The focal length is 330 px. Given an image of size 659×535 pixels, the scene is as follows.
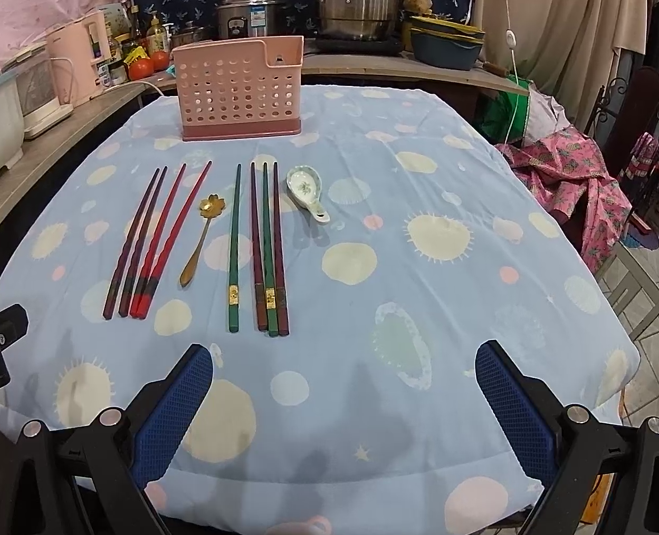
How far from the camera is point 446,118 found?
0.535 m

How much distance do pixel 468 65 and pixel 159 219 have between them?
951 mm

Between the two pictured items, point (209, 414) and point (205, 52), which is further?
point (205, 52)

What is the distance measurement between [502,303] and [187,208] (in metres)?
0.322

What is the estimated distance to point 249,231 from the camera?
30.3cm

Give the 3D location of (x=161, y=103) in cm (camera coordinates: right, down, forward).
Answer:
(-38.4, -36.4, 59.8)

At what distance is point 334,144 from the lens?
42.0 centimetres

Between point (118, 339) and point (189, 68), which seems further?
point (189, 68)

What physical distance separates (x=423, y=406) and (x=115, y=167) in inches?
19.37

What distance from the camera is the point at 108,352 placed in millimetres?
206

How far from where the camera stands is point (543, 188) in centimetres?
81.5

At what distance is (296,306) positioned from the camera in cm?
24.5

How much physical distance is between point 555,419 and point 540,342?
190 millimetres

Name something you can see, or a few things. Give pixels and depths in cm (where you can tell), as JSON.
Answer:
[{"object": "white ceramic spoon", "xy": [309, 190], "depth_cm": 34.5}, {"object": "chair", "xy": [649, 124]}, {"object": "gold spoon", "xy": [201, 240], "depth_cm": 29.4}, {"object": "blue patterned tablecloth", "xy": [449, 303], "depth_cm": 24.7}, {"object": "pink perforated utensil holder", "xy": [239, 87], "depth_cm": 39.3}]

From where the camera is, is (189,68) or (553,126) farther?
(553,126)

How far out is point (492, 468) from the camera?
0.158 meters

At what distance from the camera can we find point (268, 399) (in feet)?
0.630

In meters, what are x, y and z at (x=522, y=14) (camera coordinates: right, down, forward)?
(0.751, -1.002, 0.829)
